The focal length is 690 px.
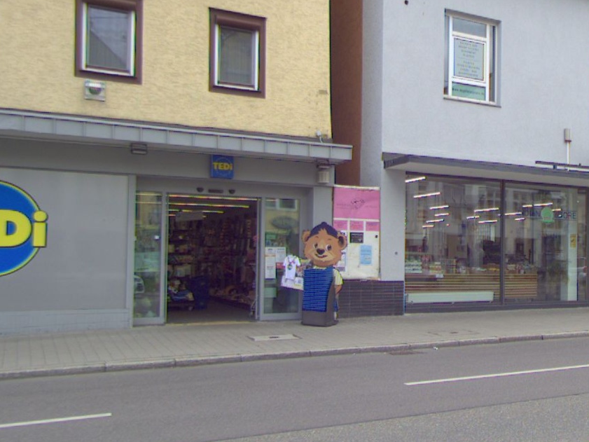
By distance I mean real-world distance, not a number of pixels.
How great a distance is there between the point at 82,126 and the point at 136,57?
6.12 ft

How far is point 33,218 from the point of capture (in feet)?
41.1

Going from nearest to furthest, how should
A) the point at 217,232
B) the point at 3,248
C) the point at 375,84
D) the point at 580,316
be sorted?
the point at 3,248 → the point at 580,316 → the point at 375,84 → the point at 217,232

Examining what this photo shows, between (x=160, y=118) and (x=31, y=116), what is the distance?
221 centimetres

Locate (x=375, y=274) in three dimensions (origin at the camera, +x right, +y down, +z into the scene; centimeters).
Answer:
(170, 108, 1448)

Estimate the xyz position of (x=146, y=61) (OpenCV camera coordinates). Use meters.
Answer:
(-2.56, -2.73, 13.23)

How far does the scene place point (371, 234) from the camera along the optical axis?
14.5 m

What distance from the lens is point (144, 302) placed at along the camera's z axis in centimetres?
1333

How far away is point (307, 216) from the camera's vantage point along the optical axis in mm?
14139

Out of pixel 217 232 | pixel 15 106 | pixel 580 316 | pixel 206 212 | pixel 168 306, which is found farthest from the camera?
pixel 206 212

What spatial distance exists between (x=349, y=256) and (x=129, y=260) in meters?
4.16

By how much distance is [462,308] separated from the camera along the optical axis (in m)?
14.8

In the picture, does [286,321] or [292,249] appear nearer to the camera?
[286,321]

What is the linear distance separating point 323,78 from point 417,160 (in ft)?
8.20

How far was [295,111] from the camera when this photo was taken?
1408 cm

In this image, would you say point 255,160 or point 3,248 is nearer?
point 3,248

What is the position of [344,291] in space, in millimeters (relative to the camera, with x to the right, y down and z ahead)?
(1037, 1380, 14239)

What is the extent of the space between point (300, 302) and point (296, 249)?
1.35 metres

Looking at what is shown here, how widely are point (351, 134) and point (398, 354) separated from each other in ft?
24.2

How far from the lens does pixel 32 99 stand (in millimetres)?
12588

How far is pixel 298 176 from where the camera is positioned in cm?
1399

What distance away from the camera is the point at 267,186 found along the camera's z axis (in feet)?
46.5

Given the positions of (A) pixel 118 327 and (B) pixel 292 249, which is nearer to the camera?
(A) pixel 118 327
